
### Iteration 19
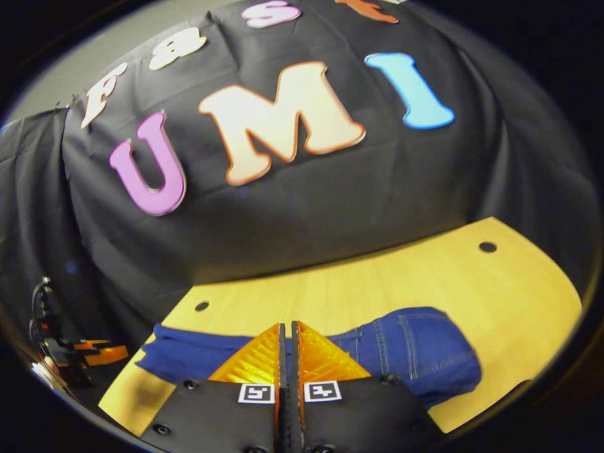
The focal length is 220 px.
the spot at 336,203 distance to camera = 40.8 cm
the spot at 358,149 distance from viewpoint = 35.6 cm
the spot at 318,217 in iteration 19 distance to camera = 42.3 cm

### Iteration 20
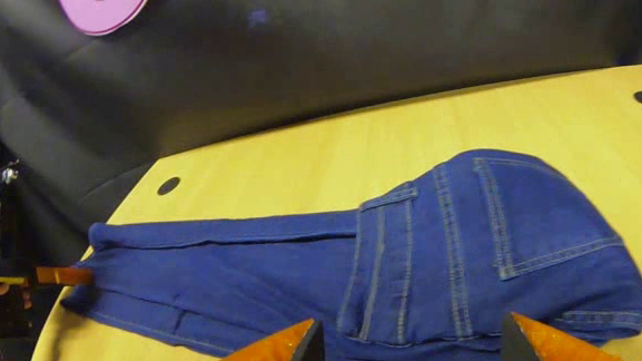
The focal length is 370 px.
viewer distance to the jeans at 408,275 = 26.6 cm

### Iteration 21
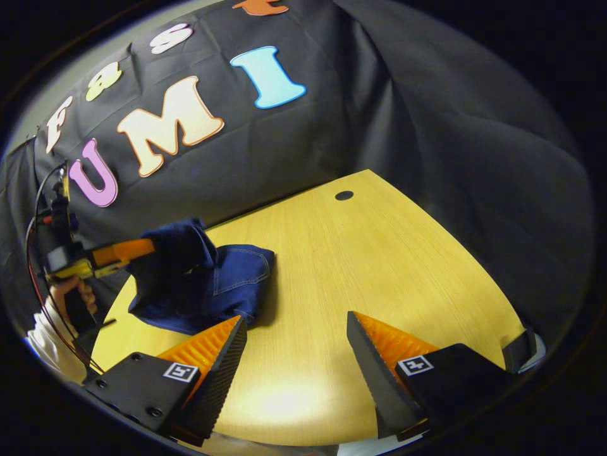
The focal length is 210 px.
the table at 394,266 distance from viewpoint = 31.3 cm
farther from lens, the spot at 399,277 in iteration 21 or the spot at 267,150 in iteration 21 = The spot at 267,150 in iteration 21
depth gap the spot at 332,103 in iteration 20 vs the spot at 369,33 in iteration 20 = 9.1 cm
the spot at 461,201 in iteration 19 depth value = 39.9 cm
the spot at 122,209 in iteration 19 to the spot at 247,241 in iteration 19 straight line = 37.0 cm
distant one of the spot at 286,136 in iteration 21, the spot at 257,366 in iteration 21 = The spot at 286,136 in iteration 21
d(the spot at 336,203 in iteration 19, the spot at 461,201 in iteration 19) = 32.1 cm
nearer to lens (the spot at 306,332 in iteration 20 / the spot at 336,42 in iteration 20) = The spot at 306,332 in iteration 20
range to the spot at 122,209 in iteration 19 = 40.4 cm
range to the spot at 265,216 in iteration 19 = 42.2 cm
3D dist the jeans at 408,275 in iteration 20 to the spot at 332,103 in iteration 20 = 43.3 cm
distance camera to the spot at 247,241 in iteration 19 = 44.9 cm
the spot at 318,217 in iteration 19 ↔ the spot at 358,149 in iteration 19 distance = 17.2 cm
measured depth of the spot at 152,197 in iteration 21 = 62.0 cm
